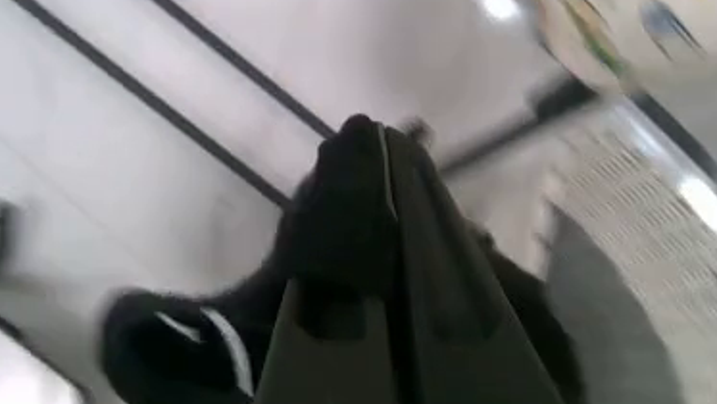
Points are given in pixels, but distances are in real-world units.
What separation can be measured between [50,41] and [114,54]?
3.50 inches

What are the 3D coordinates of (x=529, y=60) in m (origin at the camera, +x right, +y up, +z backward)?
(0.341, 0.286, -1.268)

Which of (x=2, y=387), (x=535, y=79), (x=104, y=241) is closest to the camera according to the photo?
(x=2, y=387)

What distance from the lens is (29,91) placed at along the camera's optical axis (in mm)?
834

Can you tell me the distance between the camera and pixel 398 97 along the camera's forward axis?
1103mm

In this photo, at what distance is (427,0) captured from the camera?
1.188m

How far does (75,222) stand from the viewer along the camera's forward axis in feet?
2.705

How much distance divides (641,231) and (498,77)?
55.1 cm

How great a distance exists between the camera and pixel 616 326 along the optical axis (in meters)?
0.852

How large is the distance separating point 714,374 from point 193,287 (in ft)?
2.169

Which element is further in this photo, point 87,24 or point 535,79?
point 535,79

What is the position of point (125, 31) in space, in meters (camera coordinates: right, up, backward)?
(-0.354, 0.258, -0.913)

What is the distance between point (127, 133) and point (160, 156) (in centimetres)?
5.7

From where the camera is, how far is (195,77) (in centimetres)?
94.6

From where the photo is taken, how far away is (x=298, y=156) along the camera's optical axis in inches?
39.03

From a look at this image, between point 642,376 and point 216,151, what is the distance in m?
0.664

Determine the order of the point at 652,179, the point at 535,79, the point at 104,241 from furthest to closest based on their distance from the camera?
the point at 535,79 > the point at 104,241 > the point at 652,179

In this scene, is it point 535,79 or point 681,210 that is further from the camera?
point 535,79

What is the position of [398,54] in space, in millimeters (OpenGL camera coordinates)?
(70, 267, -1126)

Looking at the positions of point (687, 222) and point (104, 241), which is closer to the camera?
point (687, 222)

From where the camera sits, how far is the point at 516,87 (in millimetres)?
1233

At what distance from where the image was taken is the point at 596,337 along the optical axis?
2.916 feet

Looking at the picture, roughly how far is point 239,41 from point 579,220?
0.579 m
